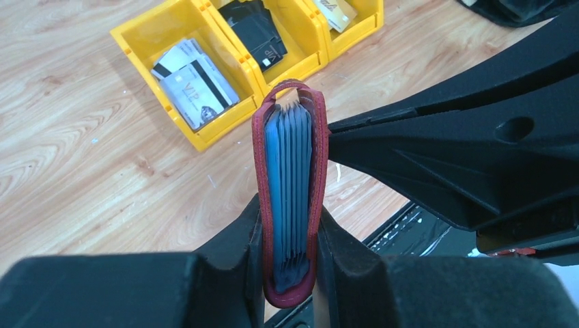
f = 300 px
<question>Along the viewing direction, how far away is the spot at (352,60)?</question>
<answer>49.8 cm.</answer>
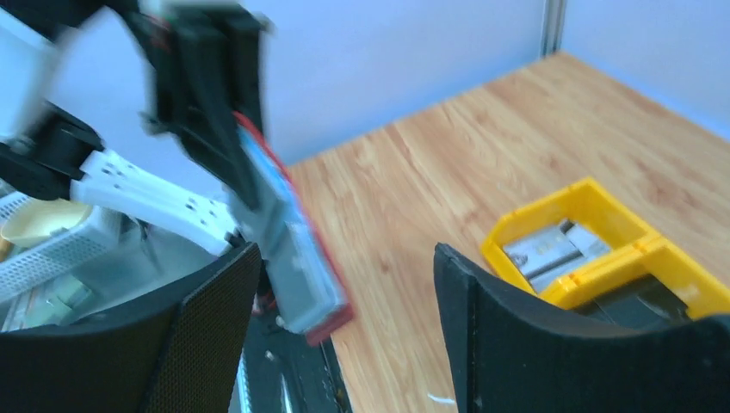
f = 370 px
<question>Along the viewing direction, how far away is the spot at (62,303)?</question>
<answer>69.4 cm.</answer>
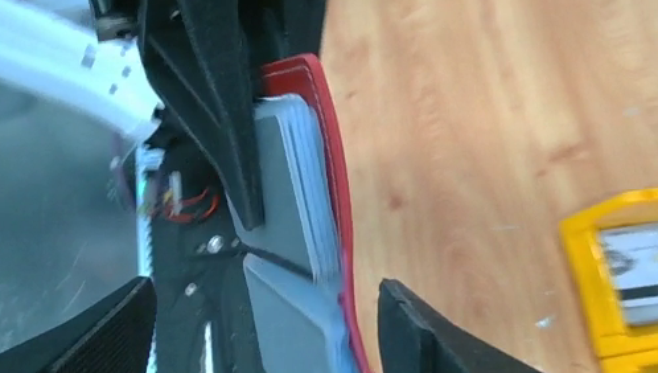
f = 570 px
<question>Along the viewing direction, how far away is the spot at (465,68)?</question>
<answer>61.7 cm.</answer>
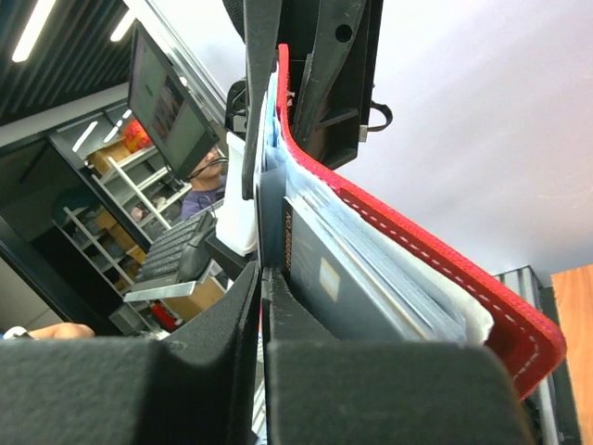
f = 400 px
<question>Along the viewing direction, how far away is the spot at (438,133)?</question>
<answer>63.0 cm.</answer>
